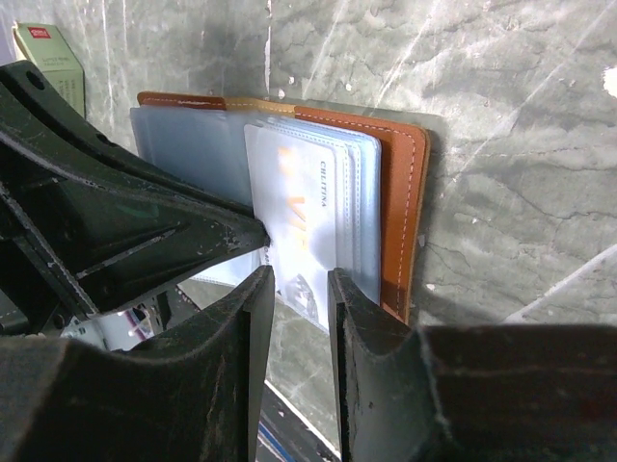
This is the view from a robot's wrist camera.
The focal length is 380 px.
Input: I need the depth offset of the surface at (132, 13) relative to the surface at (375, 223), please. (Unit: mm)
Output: Approximately 90 millimetres.
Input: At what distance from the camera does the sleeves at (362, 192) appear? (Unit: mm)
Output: The sleeves at (362, 192) sits about 126 millimetres away.
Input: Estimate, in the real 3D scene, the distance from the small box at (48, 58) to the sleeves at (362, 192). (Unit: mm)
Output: Just about 312 millimetres.
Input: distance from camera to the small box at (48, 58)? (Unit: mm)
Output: About 298 millimetres.
